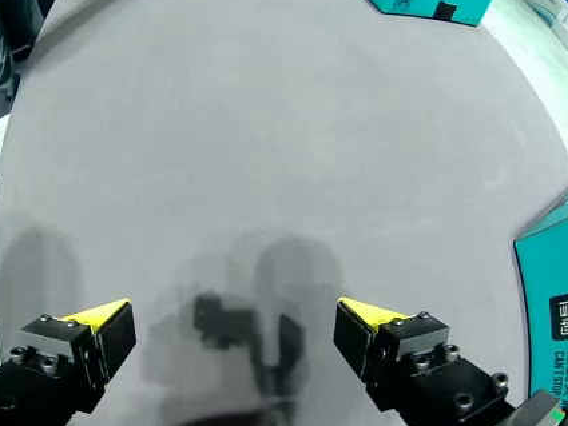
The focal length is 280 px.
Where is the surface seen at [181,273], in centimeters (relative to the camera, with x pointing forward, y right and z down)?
(22.3, -8.5, 5.1)

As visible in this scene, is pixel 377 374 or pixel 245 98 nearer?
pixel 377 374

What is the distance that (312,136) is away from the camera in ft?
0.909

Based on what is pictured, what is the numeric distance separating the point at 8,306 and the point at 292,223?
317 millimetres

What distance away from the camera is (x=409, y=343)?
0.232 ft

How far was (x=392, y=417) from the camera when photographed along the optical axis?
0.655 feet

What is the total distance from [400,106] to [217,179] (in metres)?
0.232

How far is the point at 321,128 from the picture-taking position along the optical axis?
28.1 centimetres

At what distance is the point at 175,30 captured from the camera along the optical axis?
317 mm

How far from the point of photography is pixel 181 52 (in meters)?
0.302

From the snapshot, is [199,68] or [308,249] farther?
[199,68]

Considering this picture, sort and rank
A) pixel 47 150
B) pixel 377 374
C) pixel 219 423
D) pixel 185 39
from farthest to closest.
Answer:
1. pixel 185 39
2. pixel 47 150
3. pixel 219 423
4. pixel 377 374

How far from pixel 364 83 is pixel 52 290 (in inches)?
16.25

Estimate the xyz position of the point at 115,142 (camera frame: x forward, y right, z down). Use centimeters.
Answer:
(25.4, -17.5, -7.5)

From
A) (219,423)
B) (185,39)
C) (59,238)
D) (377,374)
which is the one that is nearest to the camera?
(377,374)

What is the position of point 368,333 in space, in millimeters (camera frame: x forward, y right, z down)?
(86, 29, 40)

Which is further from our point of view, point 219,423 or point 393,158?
point 393,158

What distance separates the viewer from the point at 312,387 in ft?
0.672

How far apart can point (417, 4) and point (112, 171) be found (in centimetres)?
53.9

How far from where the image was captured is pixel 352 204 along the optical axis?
0.259 m

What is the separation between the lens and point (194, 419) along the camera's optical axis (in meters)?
0.184

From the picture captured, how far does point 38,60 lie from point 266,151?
1.430 feet

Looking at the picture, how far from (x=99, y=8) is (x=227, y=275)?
0.526 metres
